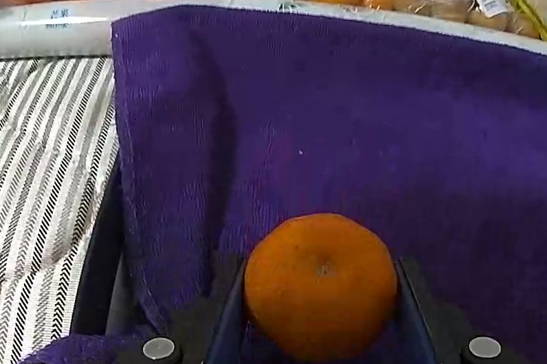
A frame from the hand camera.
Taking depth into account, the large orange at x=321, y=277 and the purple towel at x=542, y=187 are 14.6 centimeters apart.
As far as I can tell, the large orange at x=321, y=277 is 9.7 centimeters from the camera.
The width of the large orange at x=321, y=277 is 3.8 centimeters.
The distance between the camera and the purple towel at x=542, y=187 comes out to 19.1 centimeters.
